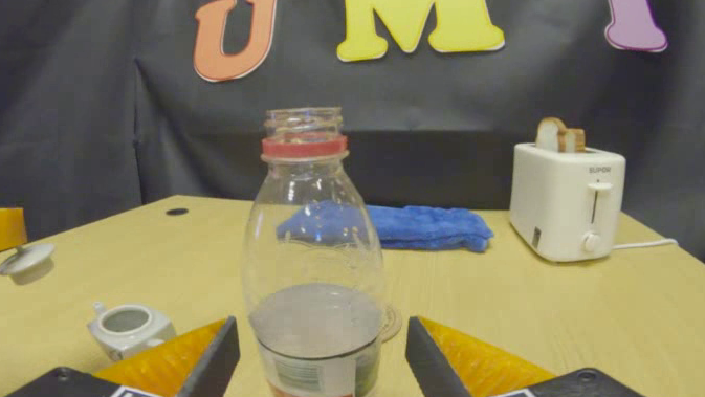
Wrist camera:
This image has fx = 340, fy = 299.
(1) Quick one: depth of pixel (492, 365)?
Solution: Somewhere near 9.8cm.
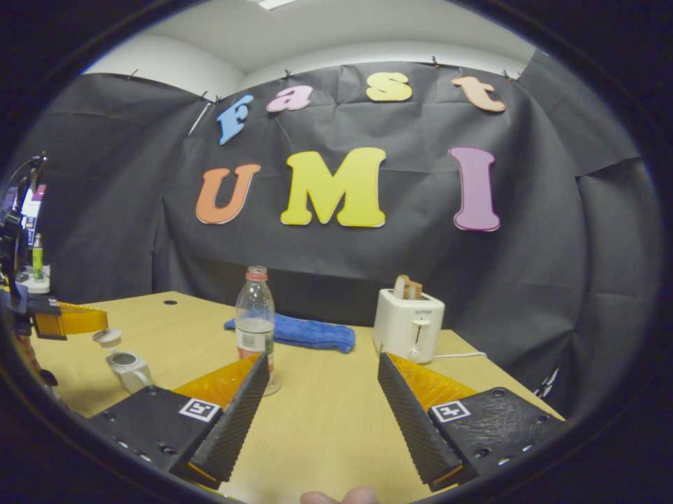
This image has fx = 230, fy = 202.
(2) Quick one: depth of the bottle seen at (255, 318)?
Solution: Somewhere near 29.6cm.
